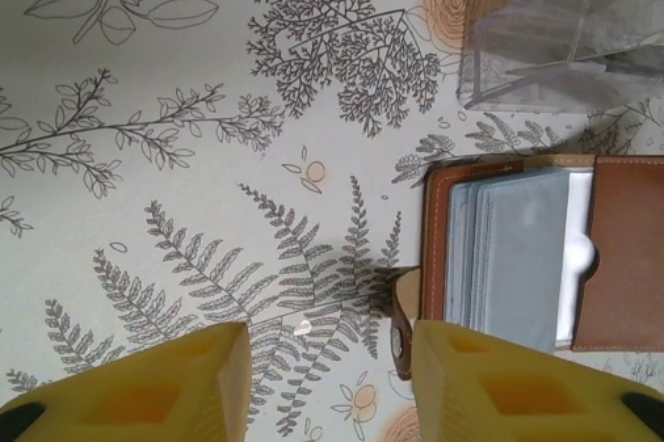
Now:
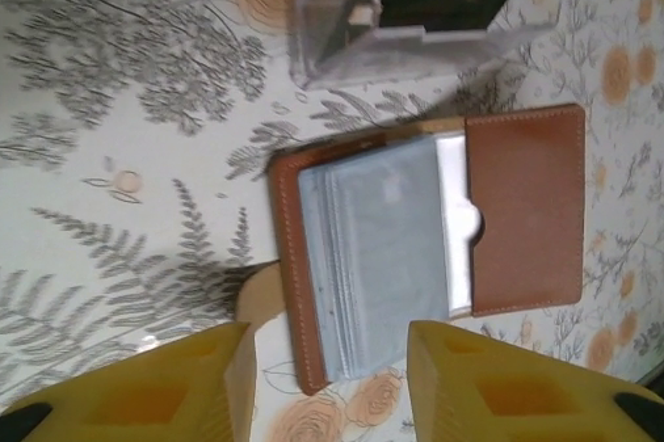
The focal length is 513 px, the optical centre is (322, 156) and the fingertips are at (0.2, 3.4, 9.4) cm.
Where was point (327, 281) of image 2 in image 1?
[460, 293]
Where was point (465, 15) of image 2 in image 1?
[617, 60]
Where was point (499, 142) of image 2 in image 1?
[624, 183]
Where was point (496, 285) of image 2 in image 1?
[600, 322]
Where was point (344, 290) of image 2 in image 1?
[475, 304]
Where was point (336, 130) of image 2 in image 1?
[483, 151]
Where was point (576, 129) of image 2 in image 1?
out of view
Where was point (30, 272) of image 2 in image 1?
[226, 242]
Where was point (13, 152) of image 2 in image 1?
[234, 129]
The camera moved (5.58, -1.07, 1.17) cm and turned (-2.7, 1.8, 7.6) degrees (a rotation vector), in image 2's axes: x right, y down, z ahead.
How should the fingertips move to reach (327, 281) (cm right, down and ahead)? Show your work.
Match in image 1: (460, 293)
Lens distortion: small
With the camera's turn undone = (460, 293) rotated by (2.7, -1.8, -7.6) degrees = (457, 249)
Parallax in x = 457 - 327 = 130 px
Pixels from centre = 457 - 322 = 135 px
Depth = (focal length * move right - pixels from centre * move ahead) / parallax = (513 * 5.58 - 135 * 1.17) / 130 = (2862.54 - 157.95) / 130 = 2704.59 / 130 = 20.8 cm
Right of the camera = (x - centre x) * depth / focal length = (327 - 322) * 20.8 / 513 = 0.2 cm
Down from the camera = (y - centre y) * depth / focal length = (281 - 156) * 20.8 / 513 = 5.1 cm
From the fingertips = (right, down, depth) - fingertips = (0.2, 5.1, 20.8) - (0.2, 3.4, 9.4) = (0.0, 1.7, 11.4) cm
Between the fingers? no
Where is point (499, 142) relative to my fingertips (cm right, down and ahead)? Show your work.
Match in image 1: (624, 183)
Lens distortion: small
With the camera's turn undone = (624, 183) rotated by (2.7, -1.8, -7.6) degrees = (602, 120)
Parallax in x = 602 - 499 = 103 px
Pixels from centre = 602 - 322 = 280 px
Depth = (focal length * move right - pixels from centre * move ahead) / parallax = (513 * 5.58 - 280 * 1.17) / 103 = (2862.54 - 327.6) / 103 = 2534.94 / 103 = 24.6 cm
Right of the camera = (x - centre x) * depth / focal length = (499 - 322) * 24.6 / 513 = 8.5 cm
Down from the camera = (y - centre y) * depth / focal length = (142 - 156) * 24.6 / 513 = -0.7 cm
From the fingertips = (right, down, depth) - fingertips = (8.5, -0.7, 24.6) - (0.2, 3.4, 9.4) = (8.3, -4.1, 15.2) cm
Between the fingers? no
